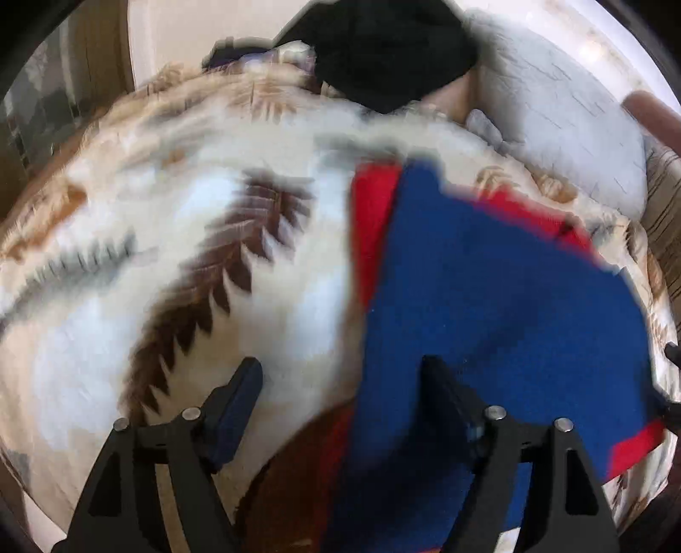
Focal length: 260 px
Question: Camera distance of point 203,342? Give it in m. No need to be exact.
Answer: 0.11 m

Question: Who is nearer to the camera, point 229,213 or point 123,322?
Answer: point 123,322

Question: how far between point 229,213 and point 155,431
Give it in m. No need to be exact.
Answer: 0.13 m

Question: Checking: how far is point 203,342 from point 192,288? Give it in m. No need to be exact.
Answer: 0.03 m

Question: camera to point 192,288 distance pls
Give it in m. No need to be exact.
Answer: 0.13 m

